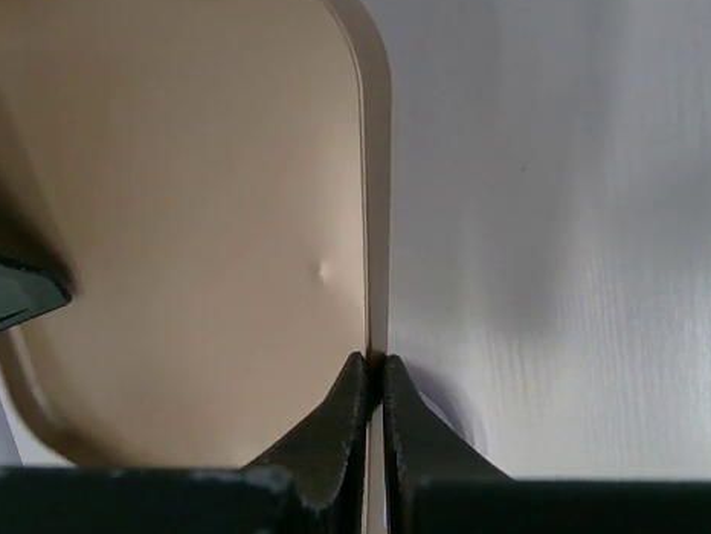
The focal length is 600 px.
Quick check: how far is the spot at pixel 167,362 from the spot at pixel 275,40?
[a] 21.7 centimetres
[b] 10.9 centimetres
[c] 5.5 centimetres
b
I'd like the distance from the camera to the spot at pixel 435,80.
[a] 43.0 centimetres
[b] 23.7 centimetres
b
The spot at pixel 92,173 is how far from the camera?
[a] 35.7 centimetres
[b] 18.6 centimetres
b
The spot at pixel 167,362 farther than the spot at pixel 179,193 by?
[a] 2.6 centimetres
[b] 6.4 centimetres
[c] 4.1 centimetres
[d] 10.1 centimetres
a
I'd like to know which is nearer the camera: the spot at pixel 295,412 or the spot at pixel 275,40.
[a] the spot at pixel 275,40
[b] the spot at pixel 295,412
a
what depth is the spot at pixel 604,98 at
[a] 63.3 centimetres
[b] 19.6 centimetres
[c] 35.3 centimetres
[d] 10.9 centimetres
b
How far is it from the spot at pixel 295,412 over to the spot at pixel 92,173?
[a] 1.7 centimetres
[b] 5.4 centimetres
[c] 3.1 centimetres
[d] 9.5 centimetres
d
